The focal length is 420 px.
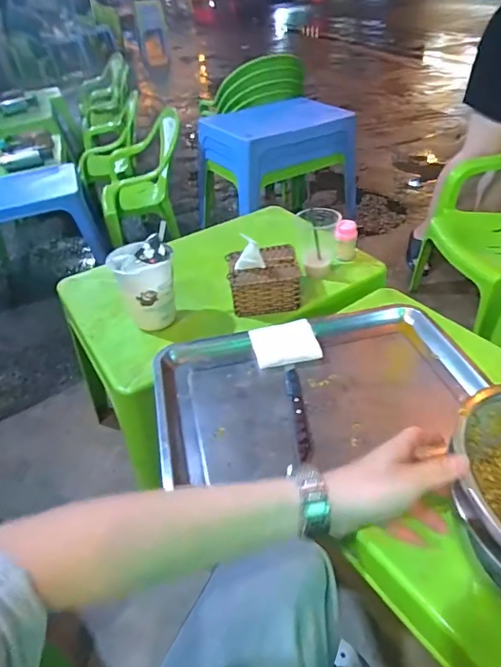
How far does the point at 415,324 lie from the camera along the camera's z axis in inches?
28.96

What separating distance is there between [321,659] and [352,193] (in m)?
1.93

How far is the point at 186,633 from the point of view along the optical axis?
43.0 cm

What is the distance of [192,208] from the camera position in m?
2.63

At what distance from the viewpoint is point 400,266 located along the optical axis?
5.809 feet

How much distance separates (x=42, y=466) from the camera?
1.03m

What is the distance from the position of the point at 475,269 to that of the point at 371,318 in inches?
27.06

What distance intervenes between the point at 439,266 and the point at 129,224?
1622 mm

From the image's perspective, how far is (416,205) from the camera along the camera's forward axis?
95.81 inches

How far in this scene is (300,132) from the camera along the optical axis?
167.4 centimetres

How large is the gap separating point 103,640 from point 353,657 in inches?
18.96

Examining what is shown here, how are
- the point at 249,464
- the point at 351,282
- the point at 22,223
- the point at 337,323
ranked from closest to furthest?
the point at 249,464 → the point at 337,323 → the point at 351,282 → the point at 22,223

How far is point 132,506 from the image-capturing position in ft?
0.93

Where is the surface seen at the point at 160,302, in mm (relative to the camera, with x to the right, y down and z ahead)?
(-157, -55, 728)

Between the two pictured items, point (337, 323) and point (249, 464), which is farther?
point (337, 323)

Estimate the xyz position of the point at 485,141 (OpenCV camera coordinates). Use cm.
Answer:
(81.0, -66.3, 143.9)

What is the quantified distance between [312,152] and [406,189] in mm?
1062

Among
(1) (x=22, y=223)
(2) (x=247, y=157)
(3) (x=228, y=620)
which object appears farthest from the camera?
(1) (x=22, y=223)

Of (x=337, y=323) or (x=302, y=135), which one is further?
(x=302, y=135)

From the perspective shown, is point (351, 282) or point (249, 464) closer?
point (249, 464)

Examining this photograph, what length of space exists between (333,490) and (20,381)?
65.27 inches

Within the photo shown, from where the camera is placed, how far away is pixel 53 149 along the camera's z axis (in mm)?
1931

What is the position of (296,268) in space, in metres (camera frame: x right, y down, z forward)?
(0.086, -0.120, 0.769)
